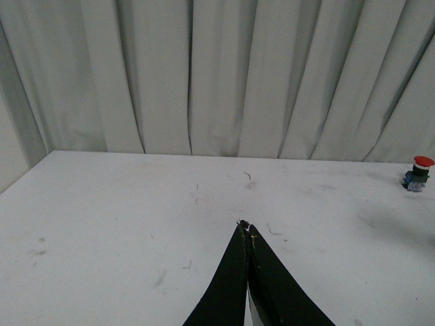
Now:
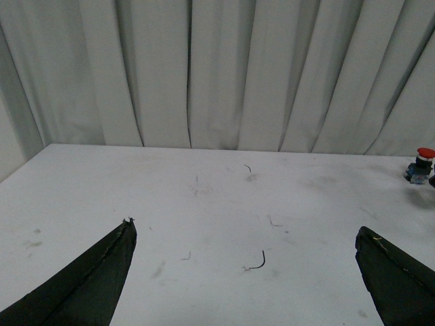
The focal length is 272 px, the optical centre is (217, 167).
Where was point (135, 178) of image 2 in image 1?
[137, 186]
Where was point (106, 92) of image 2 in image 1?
[108, 101]
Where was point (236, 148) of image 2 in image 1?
[236, 155]
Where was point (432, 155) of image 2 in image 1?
[428, 163]
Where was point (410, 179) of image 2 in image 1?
[407, 187]
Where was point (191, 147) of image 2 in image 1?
[191, 153]
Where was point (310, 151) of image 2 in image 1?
[309, 158]
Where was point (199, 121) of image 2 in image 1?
[199, 129]
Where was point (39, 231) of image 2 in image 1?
[43, 239]
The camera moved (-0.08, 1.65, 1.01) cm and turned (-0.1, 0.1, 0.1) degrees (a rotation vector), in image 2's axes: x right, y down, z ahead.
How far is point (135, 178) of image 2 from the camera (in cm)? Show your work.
Match in image 1: (137, 186)
Lens distortion: small
Without the rotation = (137, 186) rotated by (0.1, -0.1, -0.1) degrees = (137, 186)
Disparity in y = 186 - 178 = 8 px, too small to triangulate
Estimated depth ≈ 56.7 cm
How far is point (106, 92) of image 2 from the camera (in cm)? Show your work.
Match in image 1: (108, 101)
Lens distortion: small
Without the rotation = (108, 101) rotated by (0.1, -0.1, -0.1) degrees = (107, 101)
Disparity in y = 101 - 92 = 9 px, too small to triangulate
Estimated depth ≈ 57.9 cm
